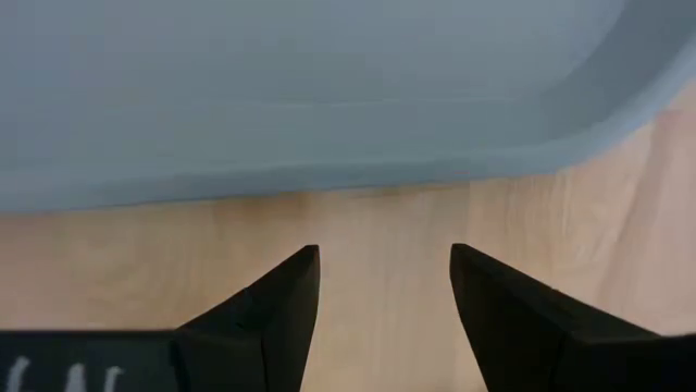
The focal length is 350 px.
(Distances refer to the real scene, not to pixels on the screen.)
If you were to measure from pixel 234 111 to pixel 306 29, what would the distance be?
32 millimetres

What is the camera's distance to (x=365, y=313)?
0.142 meters

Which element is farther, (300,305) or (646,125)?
(646,125)

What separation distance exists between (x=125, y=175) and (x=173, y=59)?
0.038 meters

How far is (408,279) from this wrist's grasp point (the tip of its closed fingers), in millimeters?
36

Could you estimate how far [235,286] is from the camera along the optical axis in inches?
5.01

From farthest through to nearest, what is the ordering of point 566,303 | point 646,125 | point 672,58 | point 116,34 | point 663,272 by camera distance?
point 663,272
point 646,125
point 672,58
point 116,34
point 566,303

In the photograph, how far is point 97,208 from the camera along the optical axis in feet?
0.357

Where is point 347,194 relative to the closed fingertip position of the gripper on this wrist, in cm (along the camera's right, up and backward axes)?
(-1.1, 2.0, -1.5)

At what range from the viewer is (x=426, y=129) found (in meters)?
0.120

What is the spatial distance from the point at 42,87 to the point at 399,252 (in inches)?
4.78

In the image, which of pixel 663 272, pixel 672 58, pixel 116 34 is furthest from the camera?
pixel 663 272

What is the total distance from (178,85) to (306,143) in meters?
0.041

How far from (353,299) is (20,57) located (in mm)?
126

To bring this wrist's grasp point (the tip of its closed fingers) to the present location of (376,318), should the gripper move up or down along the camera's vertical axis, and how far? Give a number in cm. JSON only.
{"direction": "down", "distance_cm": 3.1}

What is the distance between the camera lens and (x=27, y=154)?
99 millimetres

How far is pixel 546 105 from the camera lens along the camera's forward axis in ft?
0.407

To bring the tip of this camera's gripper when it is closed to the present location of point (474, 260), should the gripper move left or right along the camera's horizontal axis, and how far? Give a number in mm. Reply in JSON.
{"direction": "right", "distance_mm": 22}

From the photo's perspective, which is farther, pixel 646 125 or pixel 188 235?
pixel 646 125

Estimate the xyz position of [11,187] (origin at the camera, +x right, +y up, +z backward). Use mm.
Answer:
(-97, 3, -100)

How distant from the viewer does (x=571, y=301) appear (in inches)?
2.69

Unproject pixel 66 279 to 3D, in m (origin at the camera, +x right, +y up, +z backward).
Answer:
(-0.093, -0.027, -0.114)

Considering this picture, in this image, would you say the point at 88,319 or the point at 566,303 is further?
the point at 88,319

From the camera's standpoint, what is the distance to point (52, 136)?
9.9cm

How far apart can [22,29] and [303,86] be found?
0.073 metres

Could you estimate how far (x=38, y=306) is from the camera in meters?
0.115

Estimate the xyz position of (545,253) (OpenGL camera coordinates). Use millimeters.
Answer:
(84, -24, -150)
